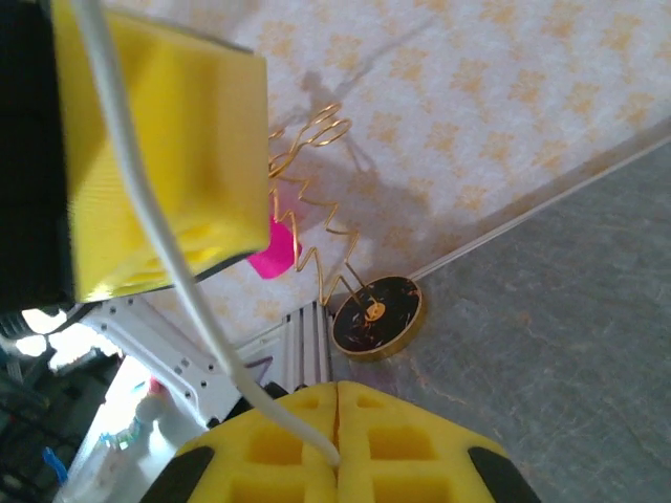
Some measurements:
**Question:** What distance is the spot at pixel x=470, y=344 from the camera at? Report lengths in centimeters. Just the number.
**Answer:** 51.6

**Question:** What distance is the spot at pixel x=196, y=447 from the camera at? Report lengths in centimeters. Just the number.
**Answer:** 6.3

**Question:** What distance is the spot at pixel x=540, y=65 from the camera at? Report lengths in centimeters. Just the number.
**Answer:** 59.7

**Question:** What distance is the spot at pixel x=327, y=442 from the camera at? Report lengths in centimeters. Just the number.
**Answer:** 6.4

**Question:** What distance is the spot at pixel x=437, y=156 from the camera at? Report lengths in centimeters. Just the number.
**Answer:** 65.7

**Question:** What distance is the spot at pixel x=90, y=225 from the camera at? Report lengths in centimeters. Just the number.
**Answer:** 8.3

